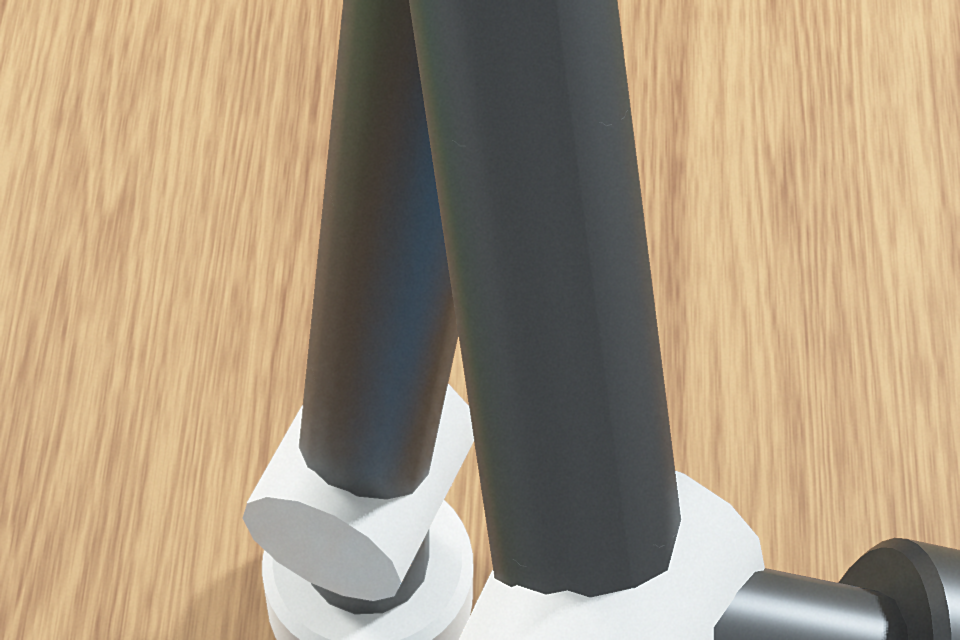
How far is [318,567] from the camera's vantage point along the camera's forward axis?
2.529 ft

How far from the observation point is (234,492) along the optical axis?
2.895ft

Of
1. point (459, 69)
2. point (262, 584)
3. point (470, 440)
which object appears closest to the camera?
point (459, 69)

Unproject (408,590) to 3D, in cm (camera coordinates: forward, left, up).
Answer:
(81.2, 2.6, -9.8)

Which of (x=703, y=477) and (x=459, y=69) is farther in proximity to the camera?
(x=703, y=477)

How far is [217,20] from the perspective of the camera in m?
1.02

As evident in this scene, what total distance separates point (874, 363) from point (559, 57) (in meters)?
0.47

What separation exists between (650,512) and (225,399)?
425 mm

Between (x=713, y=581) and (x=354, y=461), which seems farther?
(x=354, y=461)

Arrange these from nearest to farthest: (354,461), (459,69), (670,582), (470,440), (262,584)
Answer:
(459,69), (670,582), (354,461), (470,440), (262,584)

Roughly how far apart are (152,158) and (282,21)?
0.10 meters

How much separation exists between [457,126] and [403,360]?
189 millimetres

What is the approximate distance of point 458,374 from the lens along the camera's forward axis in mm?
914

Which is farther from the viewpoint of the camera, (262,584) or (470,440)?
(262,584)

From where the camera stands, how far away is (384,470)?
2.373 ft

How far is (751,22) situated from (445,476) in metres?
0.34

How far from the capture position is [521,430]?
0.50 m

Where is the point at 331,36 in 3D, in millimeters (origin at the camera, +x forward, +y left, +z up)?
(1012, 67, 128)

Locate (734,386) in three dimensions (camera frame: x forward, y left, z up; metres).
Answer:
(0.912, -0.104, -0.027)

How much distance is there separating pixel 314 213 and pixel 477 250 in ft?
1.56

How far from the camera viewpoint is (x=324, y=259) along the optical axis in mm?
641

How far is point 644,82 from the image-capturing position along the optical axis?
3.278ft

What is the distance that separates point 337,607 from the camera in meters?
0.82
